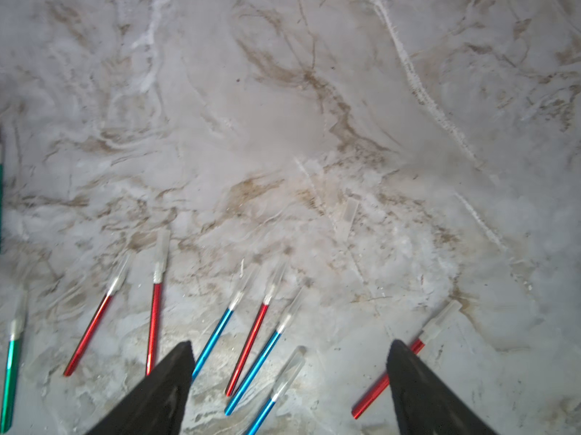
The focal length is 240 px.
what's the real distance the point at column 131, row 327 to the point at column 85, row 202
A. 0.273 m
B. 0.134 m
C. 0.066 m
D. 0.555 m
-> B
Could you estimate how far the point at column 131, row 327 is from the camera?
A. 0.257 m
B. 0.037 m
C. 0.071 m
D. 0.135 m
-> A
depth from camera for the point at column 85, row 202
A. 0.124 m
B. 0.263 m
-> B
